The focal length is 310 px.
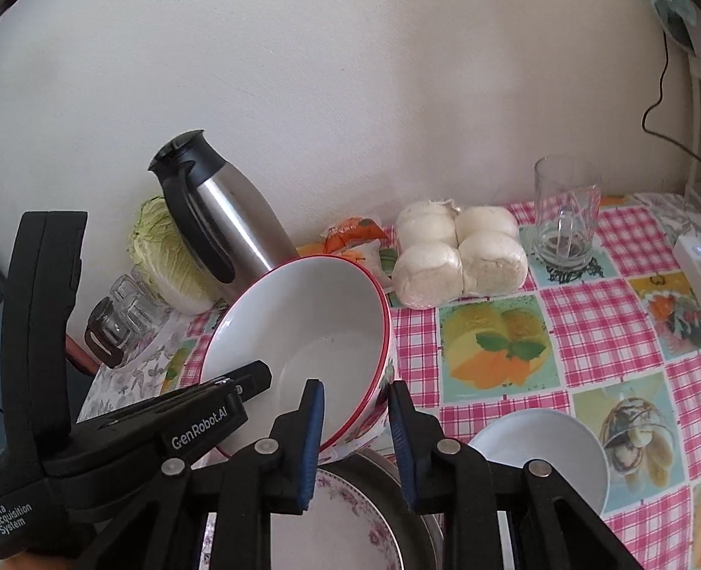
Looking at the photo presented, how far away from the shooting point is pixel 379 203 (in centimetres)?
50.9

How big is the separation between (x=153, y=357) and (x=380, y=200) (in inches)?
19.88

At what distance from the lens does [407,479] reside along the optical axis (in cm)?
6.9

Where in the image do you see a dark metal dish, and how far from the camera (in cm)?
(417, 521), 14.7 cm

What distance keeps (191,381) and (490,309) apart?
0.414 metres

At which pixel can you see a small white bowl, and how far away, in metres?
[548, 449], 0.158 metres

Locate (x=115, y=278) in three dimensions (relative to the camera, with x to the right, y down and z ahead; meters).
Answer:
(-0.695, -0.034, 0.712)

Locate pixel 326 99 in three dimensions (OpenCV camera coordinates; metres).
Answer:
(-0.035, -0.272, 0.388)

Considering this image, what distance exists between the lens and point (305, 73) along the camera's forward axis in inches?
14.16

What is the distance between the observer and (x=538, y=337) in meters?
0.262

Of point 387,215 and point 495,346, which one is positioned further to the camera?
point 387,215

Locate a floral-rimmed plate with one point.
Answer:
(353, 532)

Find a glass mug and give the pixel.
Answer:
(565,216)

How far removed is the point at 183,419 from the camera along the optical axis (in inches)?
4.00

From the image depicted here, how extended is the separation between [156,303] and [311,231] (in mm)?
342

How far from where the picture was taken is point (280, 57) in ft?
1.122

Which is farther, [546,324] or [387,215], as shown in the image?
[387,215]

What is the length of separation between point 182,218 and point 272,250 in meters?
0.139

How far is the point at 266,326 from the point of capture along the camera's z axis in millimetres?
183

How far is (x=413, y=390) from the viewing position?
0.280 metres
